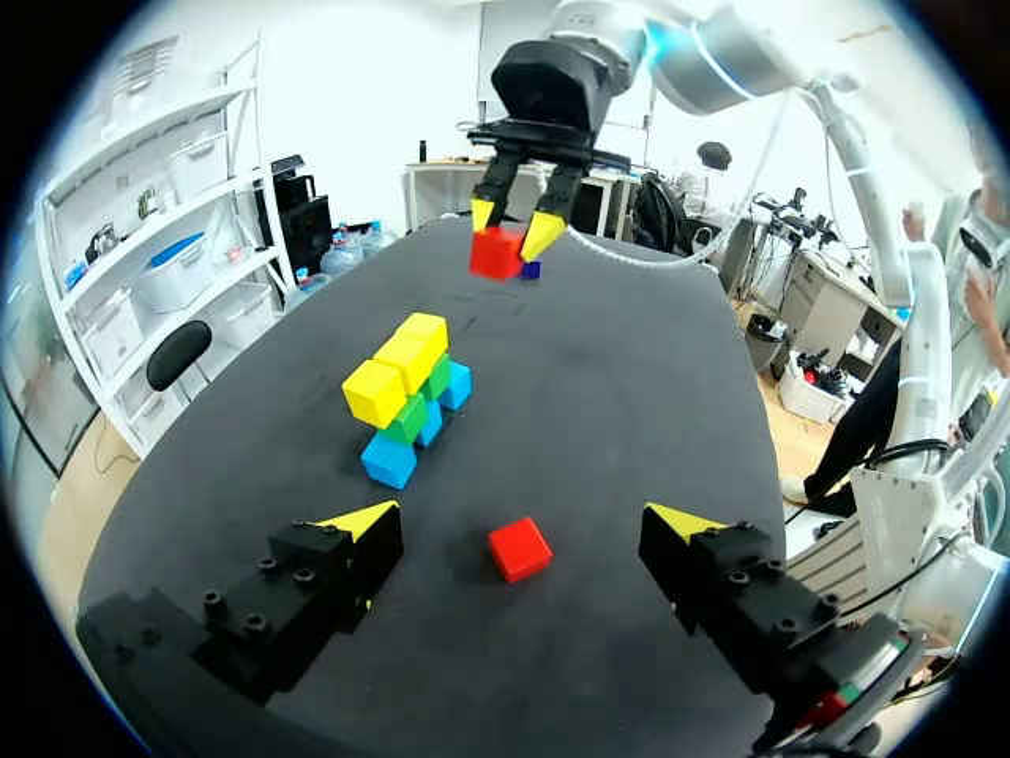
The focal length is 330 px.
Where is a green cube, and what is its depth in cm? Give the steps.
Position in the image: (404, 427)
Edge pixels: (395, 440), (424, 402)
Apparent span = sqrt((424 - 395)**2 + (440 - 402)**2) = 48 px
True span ~ 3.5 cm
Depth = focal length * true span / apparent span = 330 * 3.5 / 48 = 24.1 cm
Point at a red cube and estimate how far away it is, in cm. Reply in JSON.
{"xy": [521, 551], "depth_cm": 18.6}
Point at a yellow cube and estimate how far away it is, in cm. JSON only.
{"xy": [373, 390], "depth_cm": 19.6}
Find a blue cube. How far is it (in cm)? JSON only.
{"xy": [390, 461], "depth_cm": 22.6}
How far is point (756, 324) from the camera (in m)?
1.571
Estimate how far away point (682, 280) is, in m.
0.572
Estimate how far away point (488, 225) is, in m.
0.228
